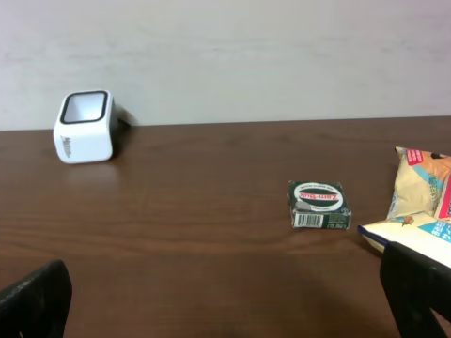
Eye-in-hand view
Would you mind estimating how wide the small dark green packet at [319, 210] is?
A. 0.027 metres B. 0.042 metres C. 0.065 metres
C
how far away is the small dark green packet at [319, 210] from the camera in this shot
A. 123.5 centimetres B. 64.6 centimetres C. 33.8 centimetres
C
